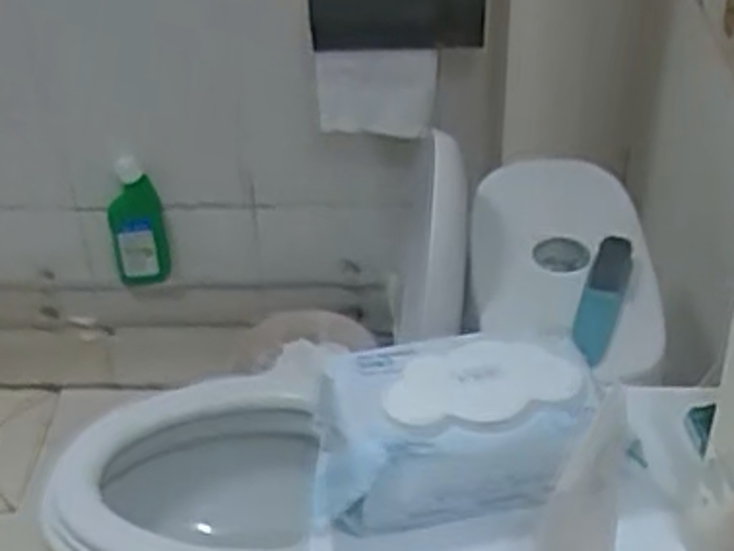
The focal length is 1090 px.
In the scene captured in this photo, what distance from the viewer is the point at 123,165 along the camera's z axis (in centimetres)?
176.6

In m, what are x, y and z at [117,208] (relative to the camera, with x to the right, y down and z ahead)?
(-0.430, -0.116, 1.849)

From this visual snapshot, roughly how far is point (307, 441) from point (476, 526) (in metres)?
0.88

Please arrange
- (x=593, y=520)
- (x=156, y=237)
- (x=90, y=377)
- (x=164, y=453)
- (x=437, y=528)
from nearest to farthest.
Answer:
(x=593, y=520) → (x=437, y=528) → (x=164, y=453) → (x=156, y=237) → (x=90, y=377)

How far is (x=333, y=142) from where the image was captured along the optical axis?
1.67 m

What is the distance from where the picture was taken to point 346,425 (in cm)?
66.2

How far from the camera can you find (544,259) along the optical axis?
112.7 centimetres

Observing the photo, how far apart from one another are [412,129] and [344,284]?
0.42 m

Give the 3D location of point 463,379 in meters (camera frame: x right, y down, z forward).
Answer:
(0.060, 0.065, 0.686)

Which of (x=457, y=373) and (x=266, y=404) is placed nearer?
(x=457, y=373)

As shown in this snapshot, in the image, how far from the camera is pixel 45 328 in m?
2.03

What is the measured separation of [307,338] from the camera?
6.083 feet

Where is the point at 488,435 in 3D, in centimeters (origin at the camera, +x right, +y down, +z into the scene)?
(7.1, 9.5, 64.7)

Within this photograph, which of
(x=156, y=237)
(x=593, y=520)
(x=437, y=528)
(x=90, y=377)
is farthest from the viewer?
(x=90, y=377)

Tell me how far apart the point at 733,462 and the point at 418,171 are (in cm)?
111.0

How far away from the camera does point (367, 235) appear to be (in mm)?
1826

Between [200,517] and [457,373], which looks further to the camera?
[200,517]

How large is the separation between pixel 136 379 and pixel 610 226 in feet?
3.86

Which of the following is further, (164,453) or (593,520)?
(164,453)

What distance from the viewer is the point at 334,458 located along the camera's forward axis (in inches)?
26.19

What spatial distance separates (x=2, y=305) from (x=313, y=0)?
2.952 feet

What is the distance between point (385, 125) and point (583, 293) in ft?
2.08

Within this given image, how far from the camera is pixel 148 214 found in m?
1.85
